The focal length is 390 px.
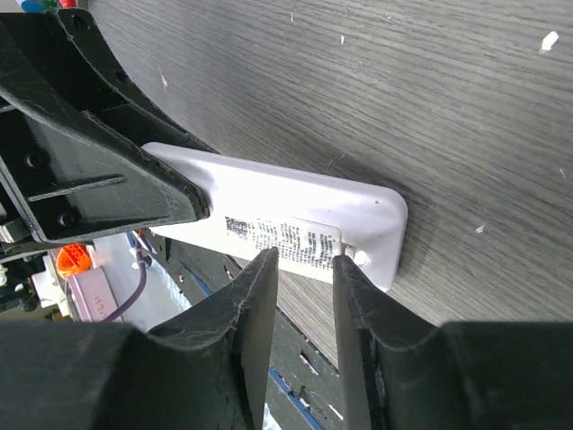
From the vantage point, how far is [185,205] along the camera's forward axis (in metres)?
0.17

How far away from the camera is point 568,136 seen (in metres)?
0.11

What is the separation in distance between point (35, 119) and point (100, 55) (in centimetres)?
5.6

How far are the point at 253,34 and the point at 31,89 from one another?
0.352ft

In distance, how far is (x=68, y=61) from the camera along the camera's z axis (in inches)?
7.76

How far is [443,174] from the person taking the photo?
0.461ft

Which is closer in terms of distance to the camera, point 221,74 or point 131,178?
point 131,178

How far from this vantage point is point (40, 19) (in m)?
0.19

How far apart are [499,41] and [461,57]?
13 millimetres

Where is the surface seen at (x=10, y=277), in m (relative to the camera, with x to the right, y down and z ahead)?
(-0.818, 0.186, 1.199)

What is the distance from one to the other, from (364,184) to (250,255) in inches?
2.40

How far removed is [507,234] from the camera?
0.416 ft

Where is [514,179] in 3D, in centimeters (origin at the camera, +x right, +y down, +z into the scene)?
(7.4, -1.1, 12.1)

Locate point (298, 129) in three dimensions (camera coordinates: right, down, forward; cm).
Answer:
(0.6, -4.4, 20.0)

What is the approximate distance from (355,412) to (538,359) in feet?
0.18

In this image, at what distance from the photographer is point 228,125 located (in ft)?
0.84

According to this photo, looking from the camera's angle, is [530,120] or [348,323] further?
[530,120]

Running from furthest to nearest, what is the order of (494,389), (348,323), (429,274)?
1. (429,274)
2. (348,323)
3. (494,389)

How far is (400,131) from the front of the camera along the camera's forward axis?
5.93 inches

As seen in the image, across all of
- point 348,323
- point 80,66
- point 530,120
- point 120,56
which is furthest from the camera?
point 120,56

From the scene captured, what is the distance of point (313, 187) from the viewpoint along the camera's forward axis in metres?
0.15

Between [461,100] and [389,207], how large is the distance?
0.147ft

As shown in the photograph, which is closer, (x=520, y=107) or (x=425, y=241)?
(x=520, y=107)
